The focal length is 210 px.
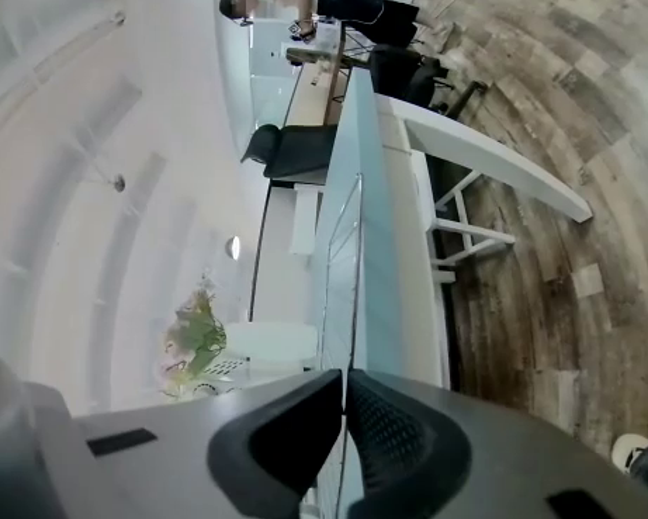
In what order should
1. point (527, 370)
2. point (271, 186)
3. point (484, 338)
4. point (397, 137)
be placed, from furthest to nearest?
point (271, 186) > point (484, 338) > point (527, 370) > point (397, 137)

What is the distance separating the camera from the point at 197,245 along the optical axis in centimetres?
439.7

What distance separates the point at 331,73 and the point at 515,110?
1301mm

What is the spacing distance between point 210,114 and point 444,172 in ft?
10.85

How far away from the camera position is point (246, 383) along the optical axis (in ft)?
1.25

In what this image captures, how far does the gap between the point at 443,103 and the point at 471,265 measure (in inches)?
38.07

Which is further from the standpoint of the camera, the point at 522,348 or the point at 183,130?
the point at 183,130

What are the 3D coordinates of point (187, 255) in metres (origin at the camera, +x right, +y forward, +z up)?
(-2.825, 4.084, 0.104)

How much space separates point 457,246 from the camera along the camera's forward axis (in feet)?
3.02

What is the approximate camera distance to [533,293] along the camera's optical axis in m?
0.53

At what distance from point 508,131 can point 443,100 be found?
598 millimetres

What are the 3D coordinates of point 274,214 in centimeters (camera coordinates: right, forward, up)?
(-25.4, 108.2, 23.1)

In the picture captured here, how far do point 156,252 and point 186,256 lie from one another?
31.37 inches

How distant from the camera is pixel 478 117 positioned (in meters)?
0.75

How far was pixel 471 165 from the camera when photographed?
0.30 meters

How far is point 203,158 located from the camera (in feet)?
10.92

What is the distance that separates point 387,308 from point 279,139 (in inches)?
47.15

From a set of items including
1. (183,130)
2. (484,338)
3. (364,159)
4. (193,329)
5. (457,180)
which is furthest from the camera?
(183,130)

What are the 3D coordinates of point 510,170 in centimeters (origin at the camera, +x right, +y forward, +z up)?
(33.3, 28.5, 16.7)

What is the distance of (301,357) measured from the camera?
39.7cm

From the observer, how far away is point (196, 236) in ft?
14.28

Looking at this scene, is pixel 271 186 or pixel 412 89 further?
pixel 271 186

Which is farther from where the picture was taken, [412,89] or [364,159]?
[412,89]
